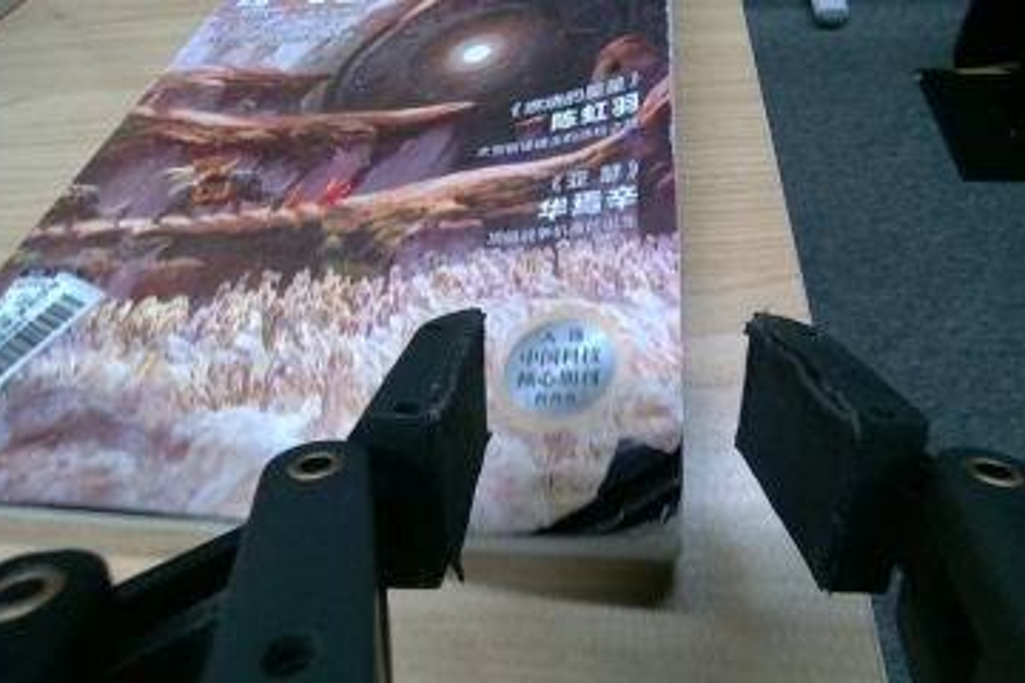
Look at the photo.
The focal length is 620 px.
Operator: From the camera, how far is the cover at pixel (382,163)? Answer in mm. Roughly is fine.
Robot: 181 millimeters from the camera.
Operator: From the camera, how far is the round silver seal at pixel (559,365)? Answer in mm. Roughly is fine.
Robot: 130 millimeters from the camera.
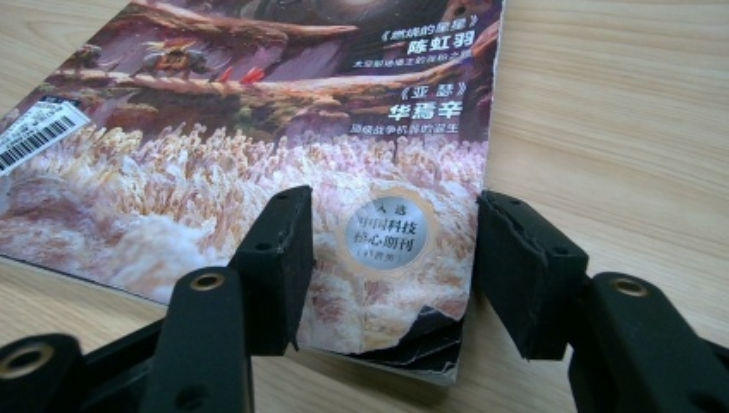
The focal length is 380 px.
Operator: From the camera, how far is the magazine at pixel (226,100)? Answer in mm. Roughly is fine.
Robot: 156 millimeters from the camera.
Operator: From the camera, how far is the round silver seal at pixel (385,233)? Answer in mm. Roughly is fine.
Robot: 100 millimeters from the camera.
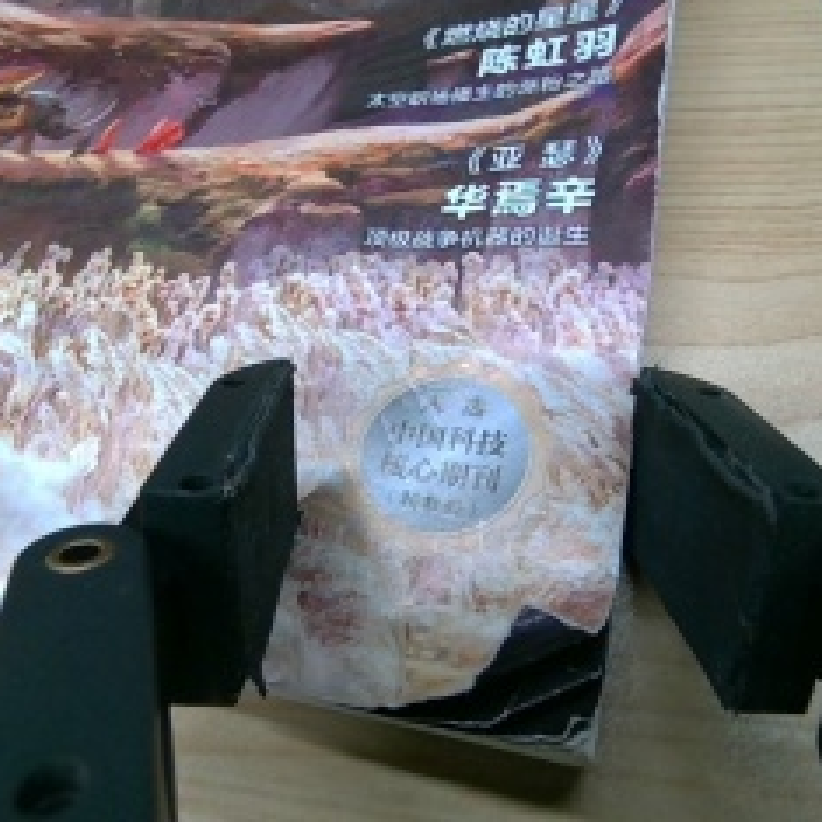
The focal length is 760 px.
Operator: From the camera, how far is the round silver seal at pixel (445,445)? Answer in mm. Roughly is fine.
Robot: 96 millimeters from the camera.
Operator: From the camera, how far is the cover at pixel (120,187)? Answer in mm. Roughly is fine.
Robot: 146 millimeters from the camera.
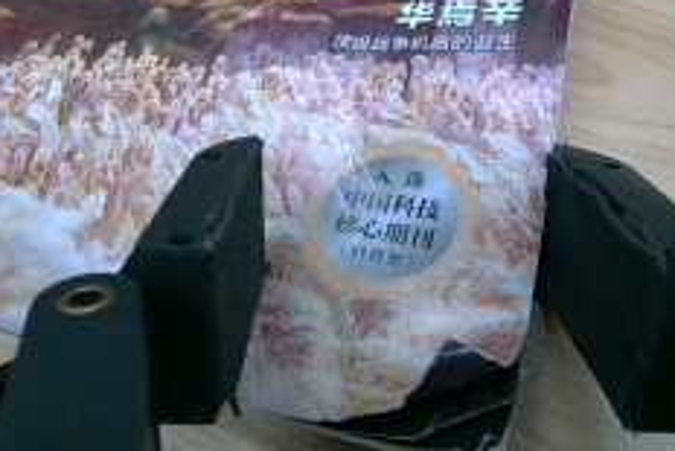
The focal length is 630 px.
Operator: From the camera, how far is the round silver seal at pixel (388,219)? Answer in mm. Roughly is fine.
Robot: 98 millimeters from the camera.
